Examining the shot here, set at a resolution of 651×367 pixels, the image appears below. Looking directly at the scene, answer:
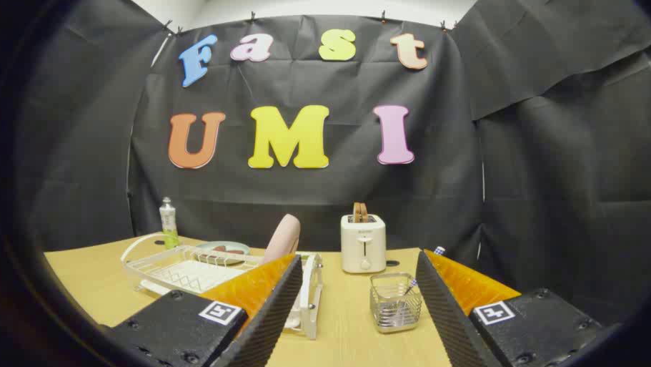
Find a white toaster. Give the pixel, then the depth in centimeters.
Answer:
(363, 243), 59.8 centimeters

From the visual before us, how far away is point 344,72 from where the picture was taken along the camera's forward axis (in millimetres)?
996

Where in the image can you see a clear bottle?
(169, 222)

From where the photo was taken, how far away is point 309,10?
0.992 metres

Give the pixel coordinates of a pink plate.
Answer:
(284,237)

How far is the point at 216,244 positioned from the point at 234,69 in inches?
37.09

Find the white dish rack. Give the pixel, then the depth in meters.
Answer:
(184, 270), 0.495 meters

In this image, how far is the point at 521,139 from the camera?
62.0 centimetres

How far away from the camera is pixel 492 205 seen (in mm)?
838

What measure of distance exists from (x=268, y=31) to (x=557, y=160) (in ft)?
4.959

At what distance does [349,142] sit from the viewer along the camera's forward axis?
982 mm

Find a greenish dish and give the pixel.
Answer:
(221, 250)

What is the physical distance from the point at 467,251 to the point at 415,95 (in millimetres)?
914

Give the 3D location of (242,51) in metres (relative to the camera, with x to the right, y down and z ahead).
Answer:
(-0.480, -0.775, 0.975)

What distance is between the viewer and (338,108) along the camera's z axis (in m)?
0.993

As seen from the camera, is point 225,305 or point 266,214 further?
point 266,214

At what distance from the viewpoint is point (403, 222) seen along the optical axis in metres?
0.969

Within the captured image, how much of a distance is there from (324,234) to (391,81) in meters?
0.875

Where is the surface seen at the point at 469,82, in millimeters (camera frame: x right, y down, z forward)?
(722, -588, 896)

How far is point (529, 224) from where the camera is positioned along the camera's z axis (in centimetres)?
58.7

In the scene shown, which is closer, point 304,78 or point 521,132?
point 521,132

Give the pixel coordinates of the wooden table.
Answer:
(341, 360)

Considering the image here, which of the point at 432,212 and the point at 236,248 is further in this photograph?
the point at 432,212
